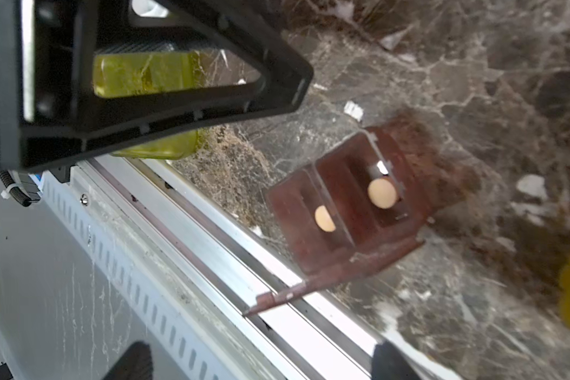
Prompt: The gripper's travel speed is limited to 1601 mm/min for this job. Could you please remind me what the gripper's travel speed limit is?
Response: 1601 mm/min

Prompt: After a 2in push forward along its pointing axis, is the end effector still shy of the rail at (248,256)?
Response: Yes

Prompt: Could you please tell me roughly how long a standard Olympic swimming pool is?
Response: 50 metres

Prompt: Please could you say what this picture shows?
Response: It shows a small brown two-compartment container holding pale tablet-like pieces on a marbled surface, next to metal rails and a black gripper part.

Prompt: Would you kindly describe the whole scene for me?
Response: A small reddish-brown container with two compartments sits on a dark marbled surface, with a round, pale tablet-like piece visible in one compartment and part of another in the other. Metal rails run diagonally beside it, with a grey panel at the lower left. A black gripper part reaches in from the upper left, in front of a yellow-green translucent object.

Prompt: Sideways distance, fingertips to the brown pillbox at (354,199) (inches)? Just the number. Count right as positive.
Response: +1.4

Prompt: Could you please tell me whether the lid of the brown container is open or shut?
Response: It is open.

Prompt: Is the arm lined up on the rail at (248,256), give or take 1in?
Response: No

